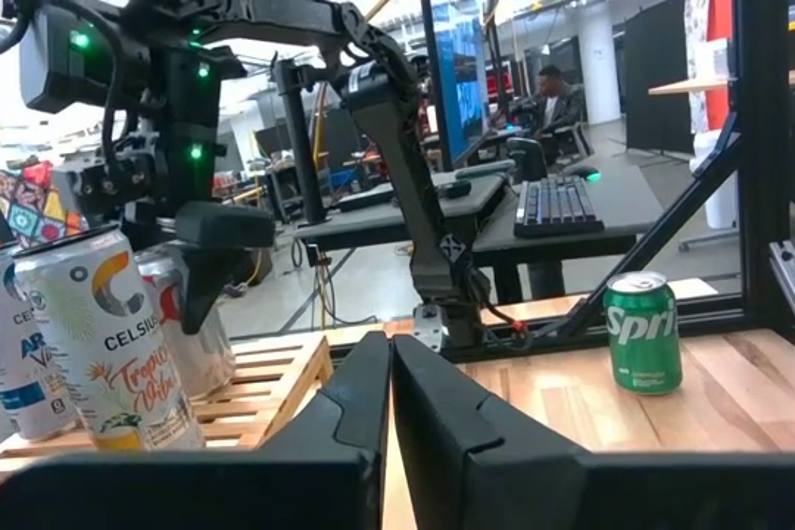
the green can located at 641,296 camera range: 47.8cm.
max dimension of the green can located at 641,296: 12.7cm.
